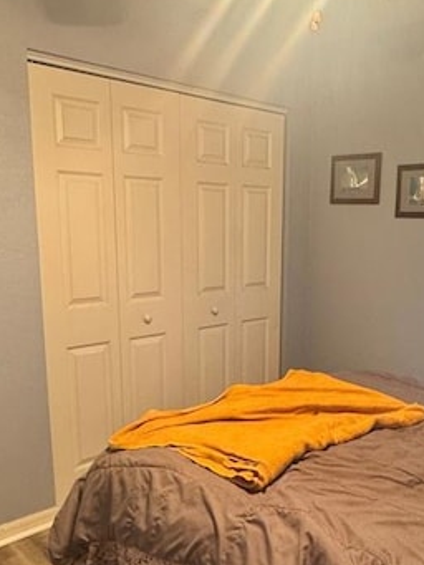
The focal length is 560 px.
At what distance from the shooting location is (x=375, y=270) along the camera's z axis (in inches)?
128

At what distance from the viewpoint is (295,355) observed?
3680 mm

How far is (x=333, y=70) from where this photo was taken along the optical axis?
342cm

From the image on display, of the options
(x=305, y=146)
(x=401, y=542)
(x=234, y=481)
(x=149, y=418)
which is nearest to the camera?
(x=401, y=542)

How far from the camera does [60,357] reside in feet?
8.68

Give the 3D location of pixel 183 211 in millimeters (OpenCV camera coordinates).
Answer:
(-125, -353, 2998)

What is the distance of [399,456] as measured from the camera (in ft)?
5.16

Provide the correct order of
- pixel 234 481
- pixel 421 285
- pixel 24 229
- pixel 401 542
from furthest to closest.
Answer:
pixel 421 285 → pixel 24 229 → pixel 234 481 → pixel 401 542

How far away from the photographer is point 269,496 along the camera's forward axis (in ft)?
4.38

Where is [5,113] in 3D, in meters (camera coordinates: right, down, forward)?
(-0.79, -0.65, 2.42)

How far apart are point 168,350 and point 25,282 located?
0.84 metres

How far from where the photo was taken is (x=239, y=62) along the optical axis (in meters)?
3.12

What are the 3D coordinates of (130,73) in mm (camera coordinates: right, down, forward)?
(-351, -949, 2762)

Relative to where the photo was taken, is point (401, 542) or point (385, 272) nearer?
point (401, 542)

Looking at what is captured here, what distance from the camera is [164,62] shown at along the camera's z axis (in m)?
2.86

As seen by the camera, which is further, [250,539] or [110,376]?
[110,376]

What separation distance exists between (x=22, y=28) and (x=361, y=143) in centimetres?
184

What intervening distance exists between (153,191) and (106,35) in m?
0.70

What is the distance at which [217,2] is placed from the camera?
2.90m

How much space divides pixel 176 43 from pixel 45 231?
1.14 metres

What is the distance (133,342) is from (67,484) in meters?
0.75

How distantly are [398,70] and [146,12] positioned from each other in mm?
1355
